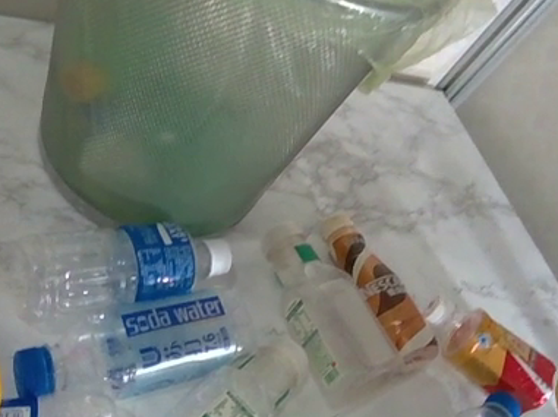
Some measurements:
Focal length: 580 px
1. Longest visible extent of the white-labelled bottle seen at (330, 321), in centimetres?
15.8
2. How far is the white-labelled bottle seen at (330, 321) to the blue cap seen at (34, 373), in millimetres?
228
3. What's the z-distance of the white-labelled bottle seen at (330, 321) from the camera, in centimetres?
46.9
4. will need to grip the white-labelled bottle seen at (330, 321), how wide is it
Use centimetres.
6.7
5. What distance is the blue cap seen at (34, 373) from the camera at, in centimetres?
34.9
